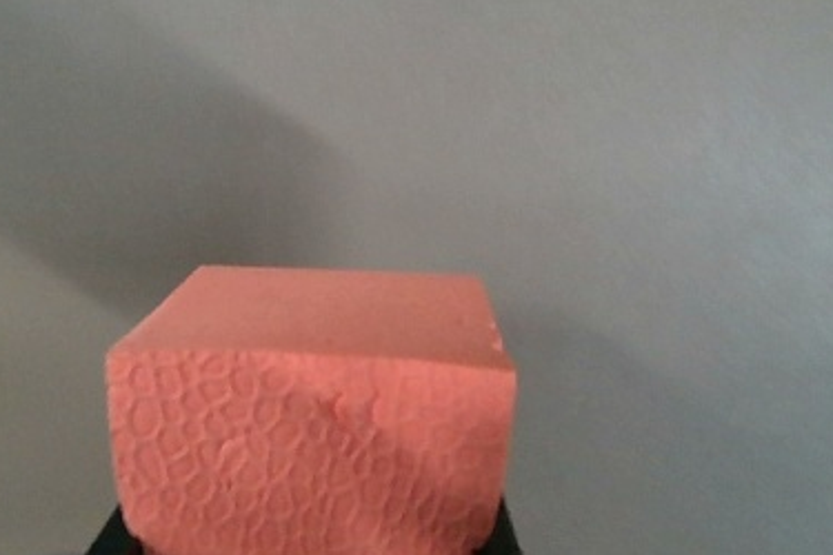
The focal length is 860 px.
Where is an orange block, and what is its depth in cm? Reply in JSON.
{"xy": [312, 420], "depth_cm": 12.2}
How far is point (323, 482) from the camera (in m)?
0.12
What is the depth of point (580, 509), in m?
0.28
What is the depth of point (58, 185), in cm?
26.8
